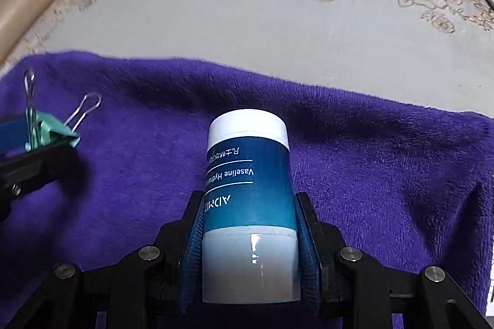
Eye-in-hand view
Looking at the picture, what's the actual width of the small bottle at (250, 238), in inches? About 1.3 inches, judging by the image.
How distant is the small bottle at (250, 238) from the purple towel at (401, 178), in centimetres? 8.7 centimetres or so.
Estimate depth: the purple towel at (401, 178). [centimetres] Somewhere near 12.8 centimetres.
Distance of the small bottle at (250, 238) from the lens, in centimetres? Approximately 8.8 centimetres.
